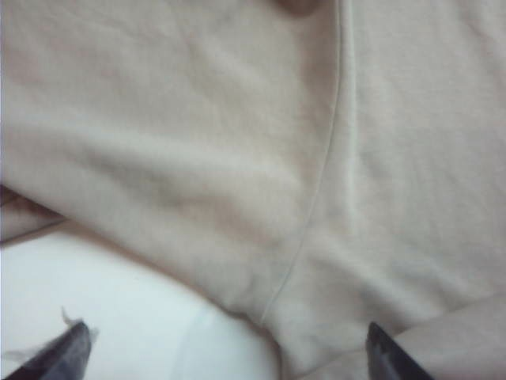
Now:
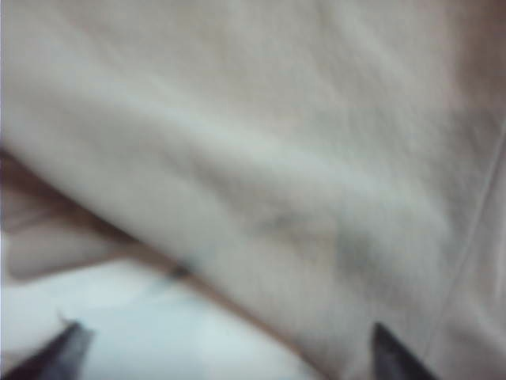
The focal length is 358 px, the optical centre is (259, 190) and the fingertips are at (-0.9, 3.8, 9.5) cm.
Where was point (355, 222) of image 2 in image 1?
[219, 187]
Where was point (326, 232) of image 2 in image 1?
[197, 196]
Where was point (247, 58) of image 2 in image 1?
[136, 85]
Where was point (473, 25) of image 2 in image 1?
[313, 39]
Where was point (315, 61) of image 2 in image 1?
[189, 81]
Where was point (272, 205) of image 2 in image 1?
[153, 181]
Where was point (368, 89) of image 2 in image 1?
[232, 95]
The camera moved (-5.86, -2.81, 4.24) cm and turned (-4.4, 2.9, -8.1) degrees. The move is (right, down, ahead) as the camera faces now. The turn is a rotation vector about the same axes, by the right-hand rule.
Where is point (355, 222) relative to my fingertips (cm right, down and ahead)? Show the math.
Match in image 1: (219, 187)
Lens distortion: small
Corrected for the turn = (219, 187) rotated by (4.4, -2.9, 8.1) degrees = (203, 152)
Shift in x = 203 - 355 = -152 px
Pixels from centre = 203 - 259 = -56 px
Depth = (focal length · move right - pixels from centre · move ahead) / shift = (358 · (-5.86) - (-56) · 4.24) / (-152) = (-2097.88 - (-237.44)) / (-152) = -1860.44 / (-152) = 12.2 cm
Right of the camera = (x - centre x) · depth / focal length = (355 - 259) · 12.2 / 358 = 3.3 cm
Down from the camera = (y - centre y) · depth / focal length = (222 - 190) · 12.2 / 358 = 1.1 cm
From the fingertips = (right, down, depth) - fingertips = (3.3, 1.1, 12.2) - (-0.9, 3.8, 9.5) = (4.2, -2.7, 2.7) cm
Between the fingers? no
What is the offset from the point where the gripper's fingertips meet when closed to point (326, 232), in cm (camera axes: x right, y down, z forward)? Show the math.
Match in image 1: (197, 196)
Lens distortion: small
Corrected for the turn = (197, 196) rotated by (4.4, -2.9, 8.1) degrees = (180, 158)
Shift in x = 180 - 326 = -146 px
Pixels from centre = 180 - 259 = -79 px
Depth = (focal length · move right - pixels from centre · move ahead) / shift = (358 · (-5.86) - (-79) · 4.24) / (-146) = (-2097.88 - (-334.96)) / (-146) = -1762.92 / (-146) = 12.1 cm
Right of the camera = (x - centre x) · depth / focal length = (326 - 259) · 12.1 / 358 = 2.3 cm
Down from the camera = (y - centre y) · depth / focal length = (232 - 190) · 12.1 / 358 = 1.4 cm
From the fingertips = (right, down, depth) - fingertips = (2.3, 1.4, 12.1) - (-0.9, 3.8, 9.5) = (3.2, -2.4, 2.6) cm
Between the fingers? no
